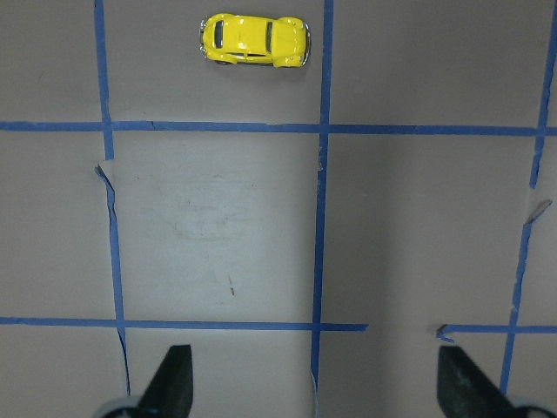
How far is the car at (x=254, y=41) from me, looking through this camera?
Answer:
40 centimetres
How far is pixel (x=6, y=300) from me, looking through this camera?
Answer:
49 centimetres
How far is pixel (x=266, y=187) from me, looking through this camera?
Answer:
46 centimetres
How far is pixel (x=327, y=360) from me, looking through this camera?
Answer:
51 centimetres
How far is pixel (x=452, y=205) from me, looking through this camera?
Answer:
47 centimetres
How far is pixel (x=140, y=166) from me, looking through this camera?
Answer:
46 centimetres
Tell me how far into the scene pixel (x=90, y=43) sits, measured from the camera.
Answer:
43 centimetres
